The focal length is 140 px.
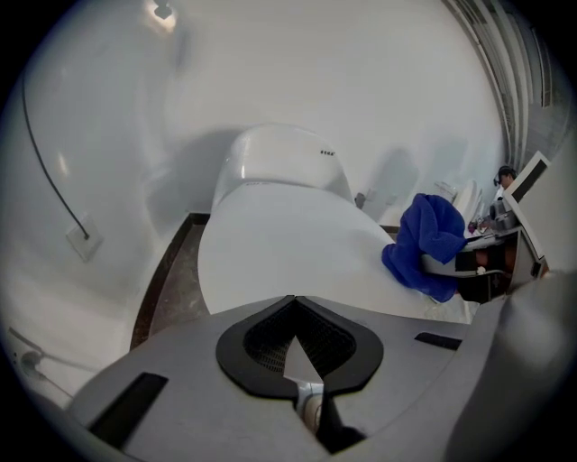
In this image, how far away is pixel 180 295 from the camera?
18.68 inches

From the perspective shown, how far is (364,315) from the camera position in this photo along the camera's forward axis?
7.4 centimetres

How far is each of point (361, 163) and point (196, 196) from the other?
1.04m

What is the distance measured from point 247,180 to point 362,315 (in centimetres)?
40.6

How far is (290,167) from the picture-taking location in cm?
42.1

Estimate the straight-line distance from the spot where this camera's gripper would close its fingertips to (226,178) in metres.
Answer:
0.34

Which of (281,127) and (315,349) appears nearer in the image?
(315,349)

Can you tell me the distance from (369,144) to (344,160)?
0.19m

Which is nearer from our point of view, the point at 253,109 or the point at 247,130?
the point at 247,130

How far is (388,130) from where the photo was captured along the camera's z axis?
24.81 inches

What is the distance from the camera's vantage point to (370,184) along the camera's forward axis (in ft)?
2.87

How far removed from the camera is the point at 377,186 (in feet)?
2.92

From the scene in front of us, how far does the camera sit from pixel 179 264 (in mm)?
584

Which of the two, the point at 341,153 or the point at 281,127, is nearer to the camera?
the point at 281,127

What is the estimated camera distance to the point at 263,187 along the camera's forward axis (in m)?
0.35

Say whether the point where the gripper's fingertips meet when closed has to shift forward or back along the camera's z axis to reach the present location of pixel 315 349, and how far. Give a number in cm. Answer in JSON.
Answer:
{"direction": "back", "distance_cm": 3.3}

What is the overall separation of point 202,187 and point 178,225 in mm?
262

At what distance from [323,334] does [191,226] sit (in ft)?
3.30

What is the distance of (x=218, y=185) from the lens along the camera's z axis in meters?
0.31

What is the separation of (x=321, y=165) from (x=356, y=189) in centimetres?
57.3

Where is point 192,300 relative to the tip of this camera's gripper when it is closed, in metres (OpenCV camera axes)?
(-0.438, 0.251, 0.368)

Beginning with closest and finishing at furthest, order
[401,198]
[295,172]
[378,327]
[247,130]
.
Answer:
[378,327] < [247,130] < [295,172] < [401,198]

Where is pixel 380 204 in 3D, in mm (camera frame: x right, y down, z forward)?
(737, -216, 1006)

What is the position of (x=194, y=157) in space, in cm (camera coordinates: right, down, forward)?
(-51.3, -38.6, 58.0)

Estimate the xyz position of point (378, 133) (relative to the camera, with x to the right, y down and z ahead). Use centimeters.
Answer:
(53.1, -59.0, 64.5)

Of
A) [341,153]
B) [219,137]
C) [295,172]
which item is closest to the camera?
[295,172]

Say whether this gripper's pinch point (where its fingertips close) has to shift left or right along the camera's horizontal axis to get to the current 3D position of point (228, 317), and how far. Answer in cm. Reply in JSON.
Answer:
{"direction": "left", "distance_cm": 4.8}
